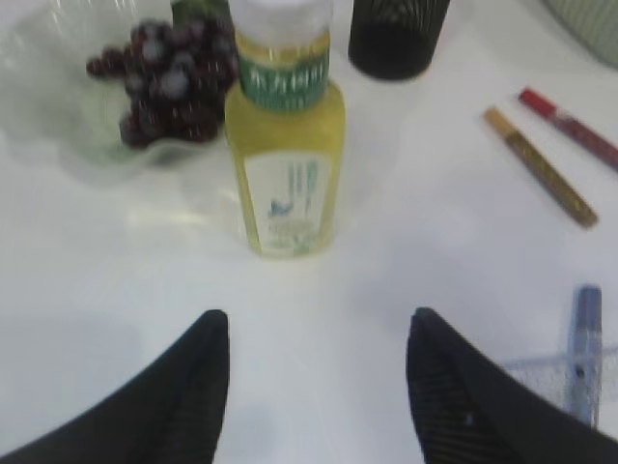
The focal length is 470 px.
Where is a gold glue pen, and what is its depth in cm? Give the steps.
Location: (528, 155)
Edge pixels: (486, 111), (592, 224)
Apparent size = √((592 - 486)² + (224 - 111)²) = 155 px
Physical size ≈ 12.3 cm
Distance from the camera = focal length · physical size / apparent size = 470 · 12.3 / 155 = 37.3 cm
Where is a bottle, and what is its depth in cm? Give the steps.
Location: (284, 106)
Edge pixels: (226, 129), (344, 129)
Apparent size = 344 - 226 = 118 px
Physical size ≈ 5.6 cm
Distance from the camera = focal length · physical size / apparent size = 470 · 5.6 / 118 = 22.3 cm
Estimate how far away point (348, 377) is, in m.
0.29
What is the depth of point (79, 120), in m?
0.38
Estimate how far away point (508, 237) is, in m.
0.34
